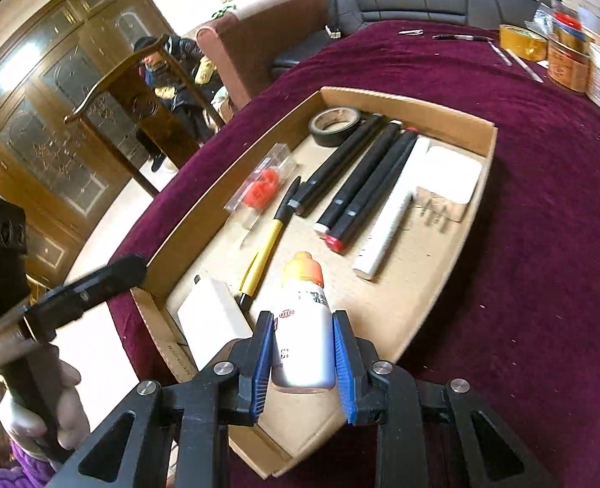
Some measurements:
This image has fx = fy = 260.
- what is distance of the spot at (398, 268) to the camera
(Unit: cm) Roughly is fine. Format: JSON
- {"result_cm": 17}
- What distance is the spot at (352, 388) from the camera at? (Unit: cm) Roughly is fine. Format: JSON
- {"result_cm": 7}
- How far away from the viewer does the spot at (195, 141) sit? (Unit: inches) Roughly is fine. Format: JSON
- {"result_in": 33}
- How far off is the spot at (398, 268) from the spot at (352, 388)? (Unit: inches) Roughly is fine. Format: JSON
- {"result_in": 4}
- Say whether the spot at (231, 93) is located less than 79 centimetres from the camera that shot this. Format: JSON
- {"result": false}
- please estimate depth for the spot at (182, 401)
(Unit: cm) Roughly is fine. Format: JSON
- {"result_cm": 6}
